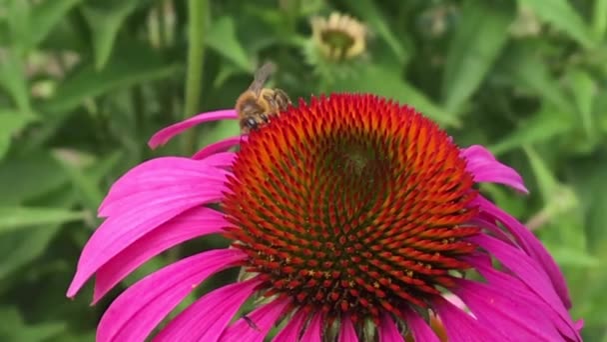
### Between the bee seen at column 260, row 101 and the spot at column 286, row 30, which is nearer the lens? Use a full sentence.
Out of the spot at column 286, row 30 and the bee seen at column 260, row 101, closest to the camera is the bee seen at column 260, row 101.

### So is the drooping petal seen at column 137, row 225 further from the camera than 20 inches, would you say? Answer yes or no.
no

### Length of the straight line joining the flower disc florets seen at column 351, row 205 and the bee seen at column 260, row 101 (inches)? A rough figure will do. Use a full sentence.
The flower disc florets seen at column 351, row 205 and the bee seen at column 260, row 101 are 1 inch apart.

### Which object, the spot at column 10, row 186 or the spot at column 339, row 123, has more distance to the camera? Use a full sentence.
Of the spot at column 10, row 186 and the spot at column 339, row 123, the one farther from the camera is the spot at column 10, row 186.

